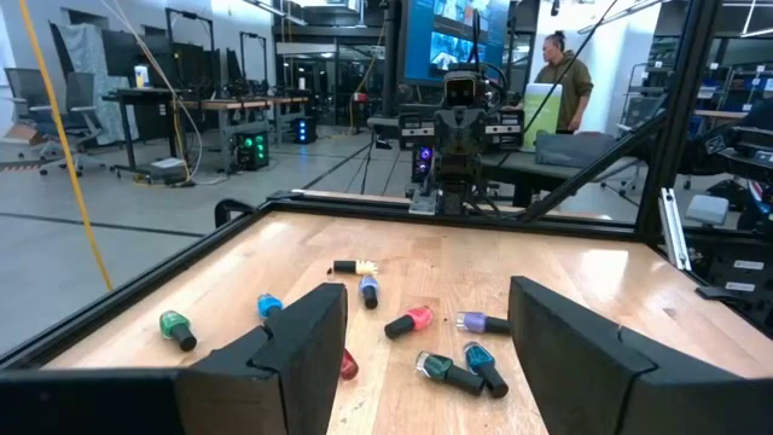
Q: What advance is still needed to bring the fingertips level with the small bottle located at <417, 319>?
[A] 26 centimetres [B] 43 centimetres
A: A
Q: What distance lies between the green bottle located at <175, 325> and the tips of the gripper?
[A] 36 centimetres [B] 99 centimetres [C] 60 centimetres [D] 22 centimetres
A: A
